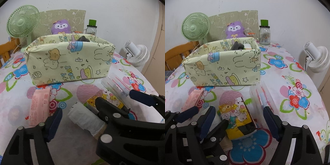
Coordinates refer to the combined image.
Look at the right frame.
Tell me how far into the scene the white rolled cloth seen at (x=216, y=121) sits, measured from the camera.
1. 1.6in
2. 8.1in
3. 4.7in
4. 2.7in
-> 3. 4.7in
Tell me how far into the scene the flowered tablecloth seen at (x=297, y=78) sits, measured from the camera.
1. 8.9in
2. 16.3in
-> 1. 8.9in
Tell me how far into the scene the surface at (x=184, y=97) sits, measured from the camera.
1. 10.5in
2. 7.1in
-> 2. 7.1in
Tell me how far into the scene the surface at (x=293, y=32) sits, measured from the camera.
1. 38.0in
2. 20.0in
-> 2. 20.0in
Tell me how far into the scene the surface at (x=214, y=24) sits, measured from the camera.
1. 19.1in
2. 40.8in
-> 1. 19.1in
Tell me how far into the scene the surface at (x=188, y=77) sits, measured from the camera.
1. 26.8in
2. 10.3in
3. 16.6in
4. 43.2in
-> 2. 10.3in
